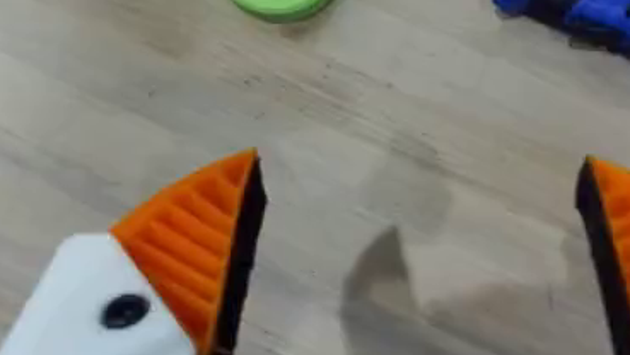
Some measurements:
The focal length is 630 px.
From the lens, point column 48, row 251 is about 451 mm away.
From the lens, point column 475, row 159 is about 408 mm away.
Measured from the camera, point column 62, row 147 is 462 mm away.
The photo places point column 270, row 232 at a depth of 425 mm.
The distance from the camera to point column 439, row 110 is 417 mm.
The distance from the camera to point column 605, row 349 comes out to 375 mm.
